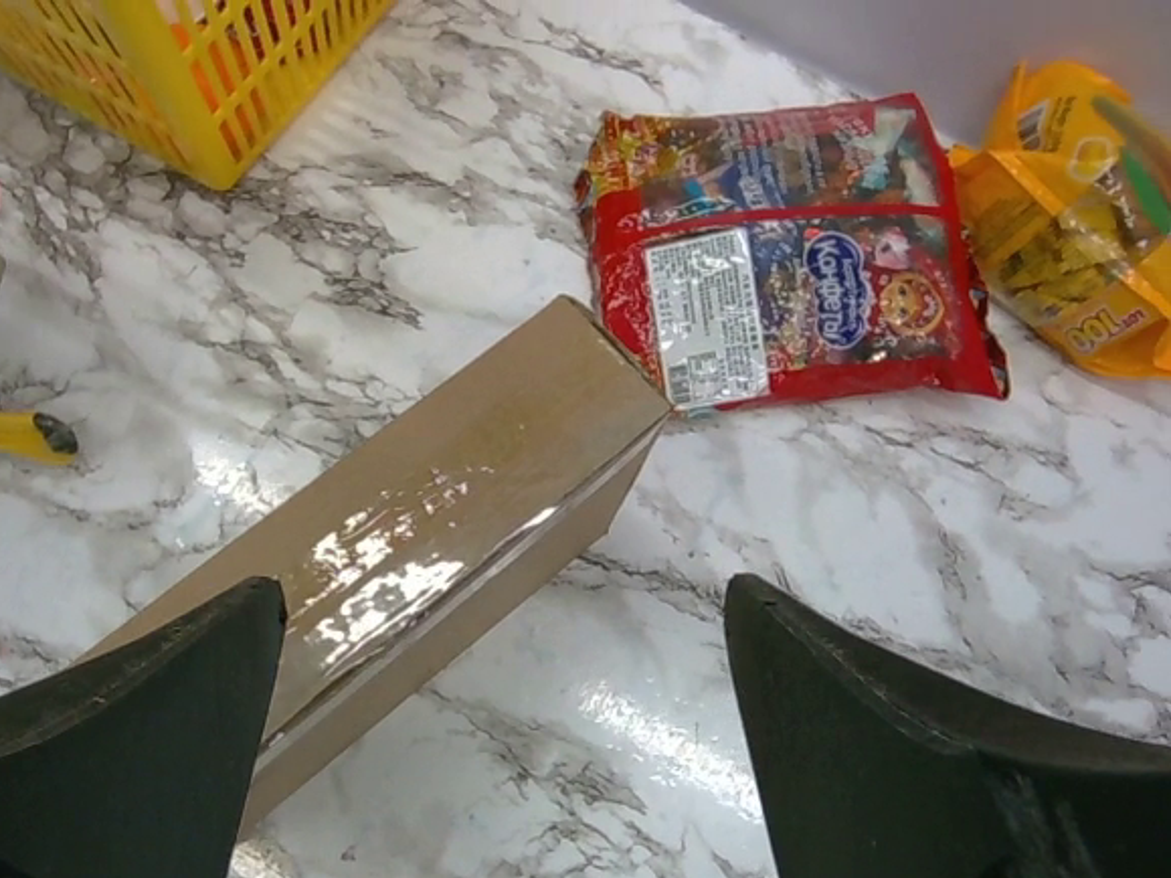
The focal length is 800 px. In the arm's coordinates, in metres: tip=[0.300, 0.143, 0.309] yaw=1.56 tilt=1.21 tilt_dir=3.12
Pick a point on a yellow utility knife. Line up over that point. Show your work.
Yellow utility knife: at (35, 435)
Spot straight below the gripper: (498, 709)
Offset right in the image ≈ -0.257 m
Offset up in the image ≈ 0.143 m
Image right, in the arm's axes = (cos(yaw), sin(yaw)) = (cos(1.56), sin(1.56)) = (0.011, 1.000)
Image up, in the arm's axes = (-sin(yaw), cos(yaw)) = (-1.000, 0.011)
Move = offset right × image right + offset up × image up = -0.257 × (0.011, 1.000) + 0.143 × (-1.000, 0.011) = (-0.146, -0.255) m
Goal = tip + move = (0.300, 0.143) + (-0.146, -0.255) = (0.154, -0.112) m
Distance to move = √((-0.146)² + (-0.255)²) = 0.294 m
Lined up already (within 0.02 m)? 0.294 ≥ 0.02, so no
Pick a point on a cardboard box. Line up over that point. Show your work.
Cardboard box: at (472, 500)
Spot straight below the gripper: (498, 709)
Offset right in the image ≈ -0.010 m
Offset up in the image ≈ 0.056 m
Image right, in the arm's axes = (cos(yaw), sin(yaw)) = (cos(1.56), sin(1.56)) = (0.011, 1.000)
Image up, in the arm's axes = (-sin(yaw), cos(yaw)) = (-1.000, 0.011)
Move = offset right × image right + offset up × image up = -0.010 × (0.011, 1.000) + 0.056 × (-1.000, 0.011) = (-0.056, -0.009) m
Goal = tip + move = (0.300, 0.143) + (-0.056, -0.009) = (0.244, 0.134) m
Distance to move = √((-0.056)² + (-0.009)²) = 0.057 m
Lined up already (within 0.02 m)? 0.057 ≥ 0.02, so no
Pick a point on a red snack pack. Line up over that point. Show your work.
Red snack pack: at (781, 253)
Spot straight below the gripper: (498, 709)
Offset right in the image ≈ 0.163 m
Offset up in the image ≈ 0.253 m
Image right, in the arm's axes = (cos(yaw), sin(yaw)) = (cos(1.56), sin(1.56)) = (0.011, 1.000)
Image up, in the arm's axes = (-sin(yaw), cos(yaw)) = (-1.000, 0.011)
Move = offset right × image right + offset up × image up = 0.163 × (0.011, 1.000) + 0.253 × (-1.000, 0.011) = (-0.251, 0.166) m
Goal = tip + move = (0.300, 0.143) + (-0.251, 0.166) = (0.049, 0.309) m
Distance to move = √((-0.251)² + 0.166²) = 0.301 m
Lined up already (within 0.02 m)? 0.301 ≥ 0.02, so no
